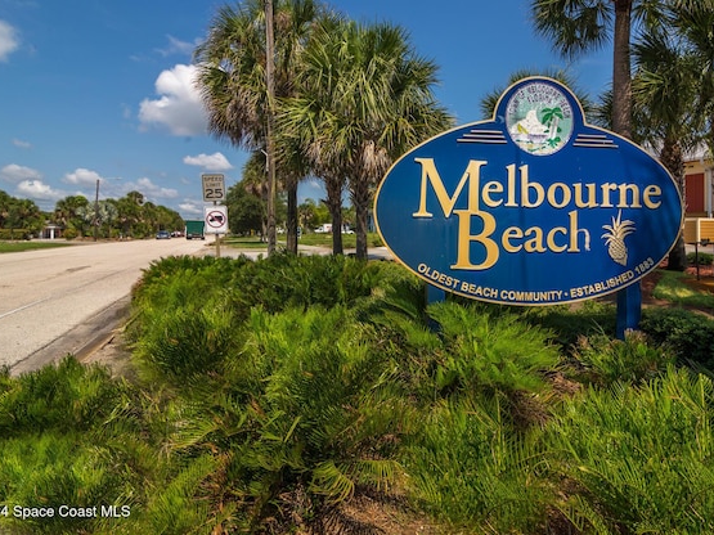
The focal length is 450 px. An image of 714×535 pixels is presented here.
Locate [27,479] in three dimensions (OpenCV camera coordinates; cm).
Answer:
(-133, 85, 187)

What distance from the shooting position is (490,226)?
4.26 m

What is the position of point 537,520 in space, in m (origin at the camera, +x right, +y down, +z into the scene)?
(0.66, 0.93, 1.62)

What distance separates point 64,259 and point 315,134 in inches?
824

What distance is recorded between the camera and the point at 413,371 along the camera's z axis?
3.21 metres

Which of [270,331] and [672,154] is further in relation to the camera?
[672,154]

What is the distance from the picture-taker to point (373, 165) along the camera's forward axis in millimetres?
11062

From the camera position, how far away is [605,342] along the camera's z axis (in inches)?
151

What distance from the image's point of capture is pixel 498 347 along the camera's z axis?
9.23ft

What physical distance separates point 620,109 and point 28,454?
965 centimetres

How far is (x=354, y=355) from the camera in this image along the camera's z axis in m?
2.22

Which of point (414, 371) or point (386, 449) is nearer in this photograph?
point (386, 449)

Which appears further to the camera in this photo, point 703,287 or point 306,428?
point 703,287

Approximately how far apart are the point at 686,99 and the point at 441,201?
8.97 meters

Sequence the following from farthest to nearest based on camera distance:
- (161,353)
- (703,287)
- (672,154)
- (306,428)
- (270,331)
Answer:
(672,154)
(703,287)
(270,331)
(161,353)
(306,428)

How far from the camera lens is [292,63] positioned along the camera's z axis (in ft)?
46.9

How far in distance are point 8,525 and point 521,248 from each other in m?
4.03

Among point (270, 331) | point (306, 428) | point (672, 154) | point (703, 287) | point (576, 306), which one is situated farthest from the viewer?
point (672, 154)

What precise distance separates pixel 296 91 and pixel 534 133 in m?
11.1

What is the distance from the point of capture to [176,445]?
6.78 ft

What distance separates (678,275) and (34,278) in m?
19.6

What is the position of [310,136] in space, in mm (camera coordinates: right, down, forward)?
(-1112, -3167, 10951)

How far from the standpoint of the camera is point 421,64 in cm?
1143
